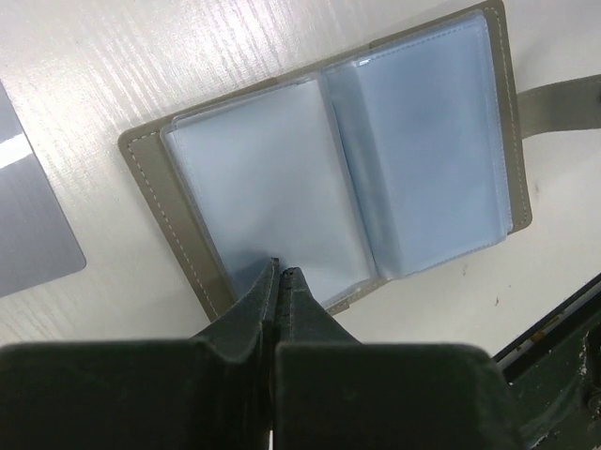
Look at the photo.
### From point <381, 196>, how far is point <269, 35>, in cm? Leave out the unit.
7.5

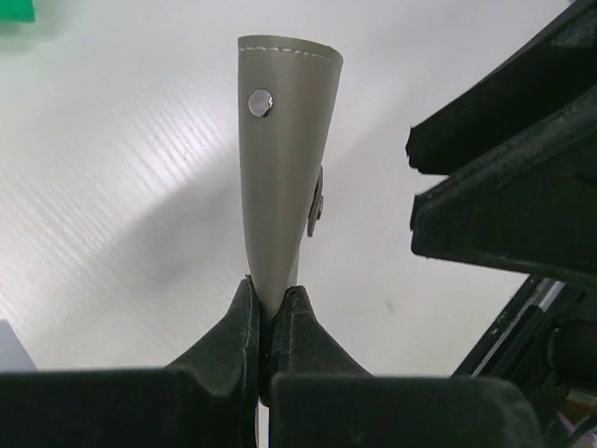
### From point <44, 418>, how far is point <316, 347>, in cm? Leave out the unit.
6.3

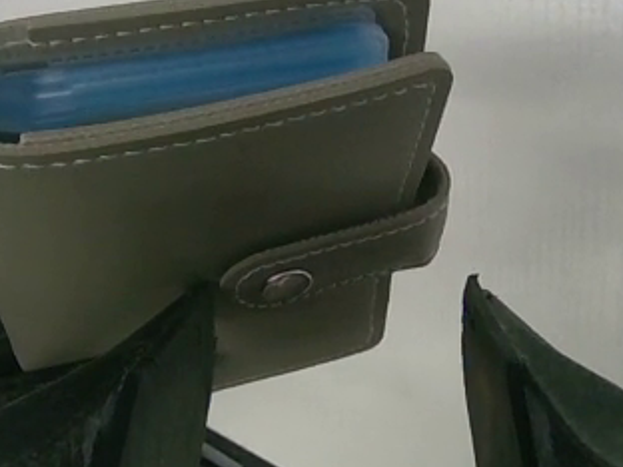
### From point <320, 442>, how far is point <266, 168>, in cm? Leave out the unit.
32.7

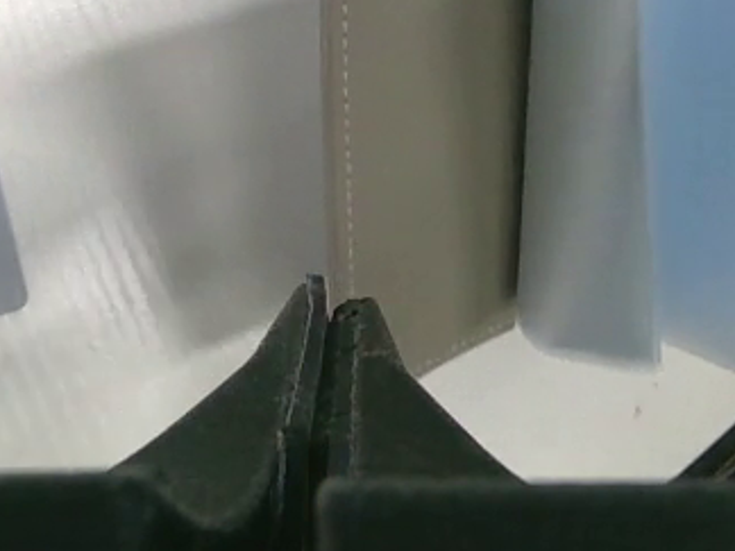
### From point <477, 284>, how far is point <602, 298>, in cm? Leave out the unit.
2.5

